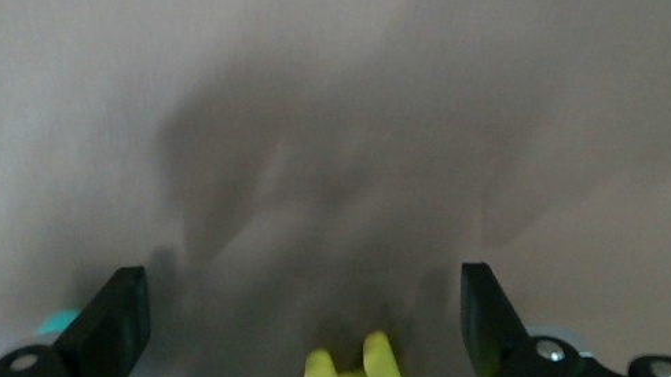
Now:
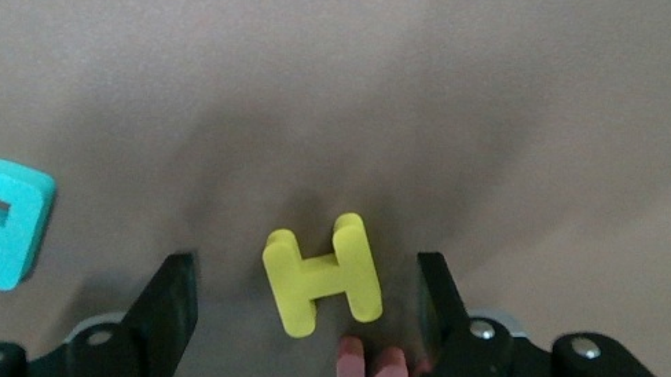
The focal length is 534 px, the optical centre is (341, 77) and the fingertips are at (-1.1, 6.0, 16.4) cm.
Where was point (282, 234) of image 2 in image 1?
[320, 359]
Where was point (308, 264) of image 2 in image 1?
out of view
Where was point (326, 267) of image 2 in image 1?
out of view
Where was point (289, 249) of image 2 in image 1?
[327, 373]
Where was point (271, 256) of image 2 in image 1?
out of view
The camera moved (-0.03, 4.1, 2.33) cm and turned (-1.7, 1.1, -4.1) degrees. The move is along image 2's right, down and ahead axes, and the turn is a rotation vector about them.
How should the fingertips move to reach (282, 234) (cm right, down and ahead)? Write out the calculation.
Same point in image 1: (320, 359)
Lens distortion: small
With the camera's turn undone = (320, 359) rotated by (1.7, -1.1, 4.1) degrees = (291, 337)
Parallax in y = 337 − 234 = 103 px
Pixels from centre = 337 − 77 = 260 px
Depth = (focal length × move down − pixels from centre × move ahead) ÷ parallax = (534 × 4.1 − 260 × 2.33) ÷ 103 = (2189.4 − 605.8) ÷ 103 = 1583.6 ÷ 103 = 15.4 cm
Right of the camera = (x − centre x) × depth ÷ focal length = (282 − 341) × 15.4 ÷ 534 = -1.7 cm
Down from the camera = (y − centre y) × depth ÷ focal length = (234 − 77) × 15.4 ÷ 534 = 4.5 cm
Offset = (right, down, depth) − fingertips = (-1.7, 4.5, 15.4) − (-1.1, 6.0, 16.4) = (-0.6, -1.5, -1.0) cm
Would the fingertips close on that exact spot? maybe
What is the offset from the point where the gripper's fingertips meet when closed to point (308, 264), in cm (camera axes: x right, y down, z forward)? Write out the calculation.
Same point in image 1: out of view, so can't triangulate
Estimated depth ≈ 15.2 cm
Right of the camera = (x − centre x) × depth ÷ focal length = (308 − 341) × 15.2 ÷ 534 = -0.9 cm
Down from the camera = (y − centre y) × depth ÷ focal length = (264 − 77) × 15.2 ÷ 534 = 5.3 cm
Offset = (right, down, depth) − fingertips = (-0.9, 5.3, 15.2) − (-1.1, 6.0, 16.4) = (0.2, -0.7, -1.2) cm
Would the fingertips close on that exact spot? yes
